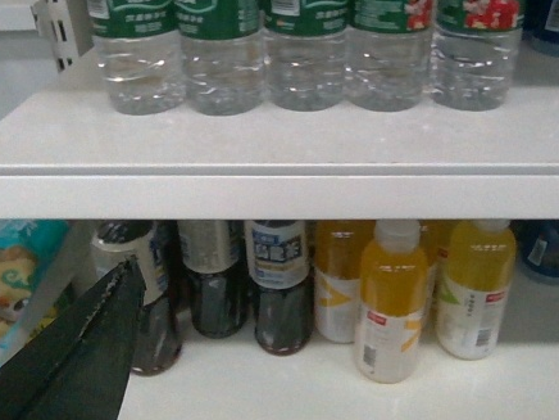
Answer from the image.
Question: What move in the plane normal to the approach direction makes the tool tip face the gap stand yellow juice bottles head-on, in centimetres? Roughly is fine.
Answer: right: 7, then down: 27

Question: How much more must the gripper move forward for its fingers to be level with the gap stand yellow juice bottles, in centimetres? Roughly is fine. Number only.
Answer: 27

